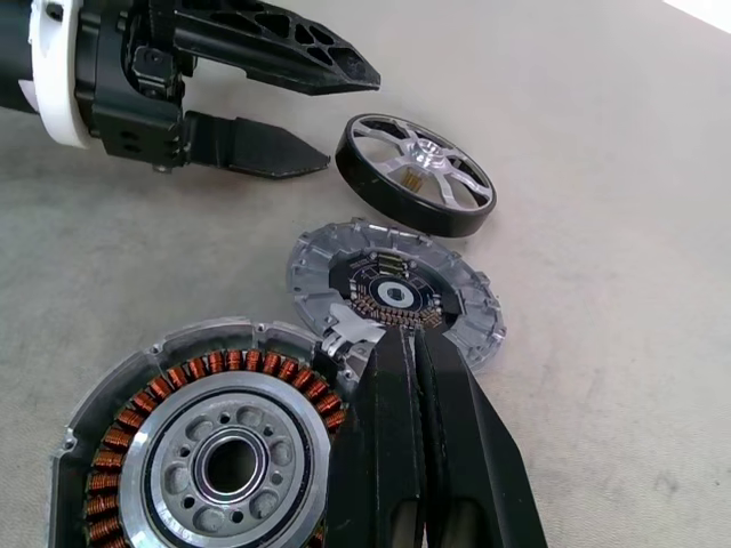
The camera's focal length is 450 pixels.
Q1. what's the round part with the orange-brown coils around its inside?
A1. A motor stator in its housing

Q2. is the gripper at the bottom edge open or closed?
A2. It's closed, with its black fingers together.

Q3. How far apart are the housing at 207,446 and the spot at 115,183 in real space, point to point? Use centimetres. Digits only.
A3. 14.4

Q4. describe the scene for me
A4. Disassembled motor parts are laid out on a plain light grey surface, including a coil-wound section, a grey disc with a circuit board and a black-rimmed spoked wheel. A black gripper comes in from the bottom edge, and a second black gripper with a white band reaches in from the upper left.

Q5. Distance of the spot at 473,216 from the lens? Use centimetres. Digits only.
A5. 20.3

